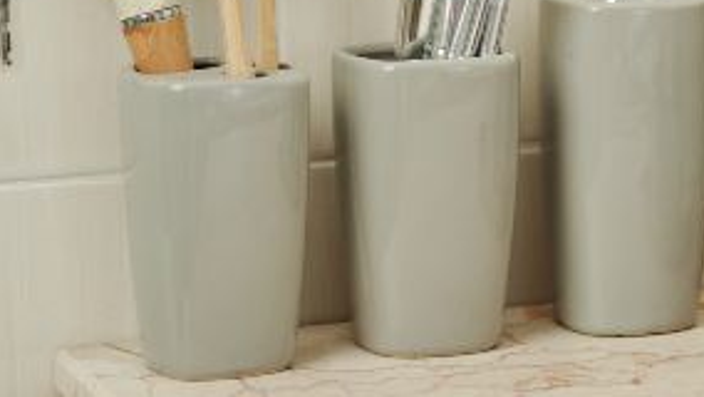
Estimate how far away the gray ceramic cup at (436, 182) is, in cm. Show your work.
Edges: (425, 59), (425, 356)
Real size ~ 10.3 cm
Size in the image = 356 - 59 = 297 px
Focal length ~ 3270 px
Depth = focal length * real size / size in the image = 3270 * 10.3 / 297 = 113.4 cm
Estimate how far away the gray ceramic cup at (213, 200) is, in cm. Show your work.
Edges: (213, 62), (213, 379)
Real size ~ 10.7 cm
Size in the image = 379 - 62 = 317 px
Depth = focal length * real size / size in the image = 3270 * 10.7 / 317 = 110.4 cm
